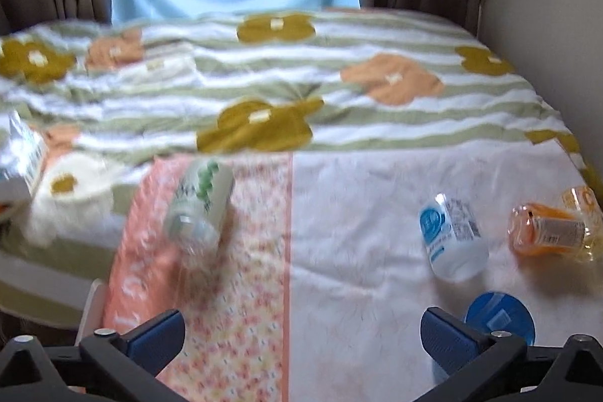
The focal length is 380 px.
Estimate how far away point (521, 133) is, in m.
0.707
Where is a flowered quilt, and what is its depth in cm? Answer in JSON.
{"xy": [260, 90], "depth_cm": 91.6}
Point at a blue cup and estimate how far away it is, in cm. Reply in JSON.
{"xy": [500, 321], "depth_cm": 24.8}
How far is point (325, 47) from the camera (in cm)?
104.8
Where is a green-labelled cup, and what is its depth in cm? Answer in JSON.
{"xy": [200, 205], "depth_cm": 35.9}
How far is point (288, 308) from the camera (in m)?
0.353
